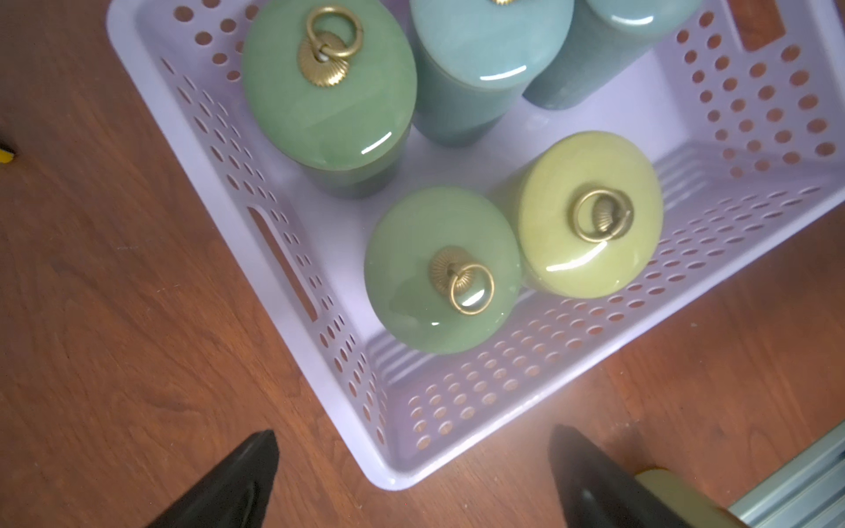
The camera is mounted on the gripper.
To reach the canister at pixel 330,72, the hand has to go left.
For a straight-on approach to the basket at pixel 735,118, shift the end effector 23.1 cm right and 8.3 cm up.
Per the wrist feed, pointing the jaws at the canister at pixel 330,72 needs a move up.
